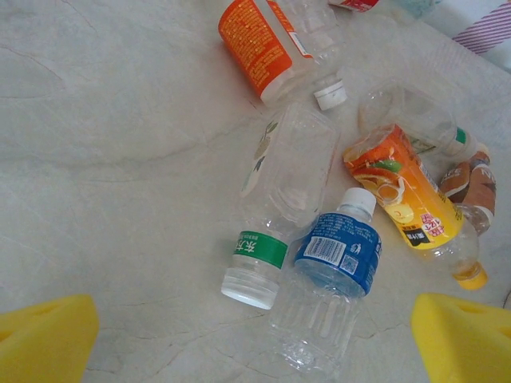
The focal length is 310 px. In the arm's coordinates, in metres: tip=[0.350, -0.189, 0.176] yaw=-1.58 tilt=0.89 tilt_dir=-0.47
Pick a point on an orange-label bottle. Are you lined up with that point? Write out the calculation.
Orange-label bottle: pixel (384, 163)
Spot straight below the gripper: (147, 301)
Offset right in the image ≈ 0.193 m
Offset up in the image ≈ 0.122 m
Image right, in the arm's axes = (cos(yaw), sin(yaw)) = (cos(-1.58), sin(-1.58)) = (-0.009, -1.000)
Image up, in the arm's axes = (-sin(yaw), cos(yaw)) = (1.000, -0.009)
Move = offset right * image right + offset up * image up = 0.193 * (-0.009, -1.000) + 0.122 * (1.000, -0.009) = (0.120, -0.194) m
Target = tip + move = (0.350, -0.189) + (0.120, -0.194) = (0.470, -0.383) m
Distance to move = sqrt(0.120^2 + (-0.194)^2) = 0.228 m
Lined up (within 0.02 m)? 0.228 >= 0.02, so no
